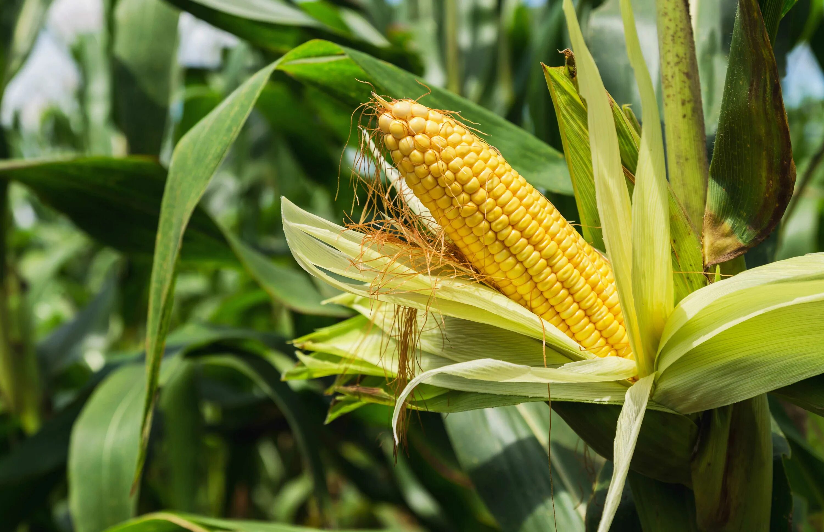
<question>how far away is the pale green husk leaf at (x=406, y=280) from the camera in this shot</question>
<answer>That's 323 mm.</answer>
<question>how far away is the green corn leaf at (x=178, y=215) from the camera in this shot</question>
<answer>That's 354 mm.</answer>
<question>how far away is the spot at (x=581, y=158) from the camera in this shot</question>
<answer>That's 325 mm.</answer>
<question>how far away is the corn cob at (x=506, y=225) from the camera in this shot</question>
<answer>That's 310 mm.</answer>
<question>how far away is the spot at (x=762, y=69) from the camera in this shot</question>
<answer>That's 282 mm.</answer>
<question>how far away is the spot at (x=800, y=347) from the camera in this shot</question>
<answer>That's 277 mm.</answer>
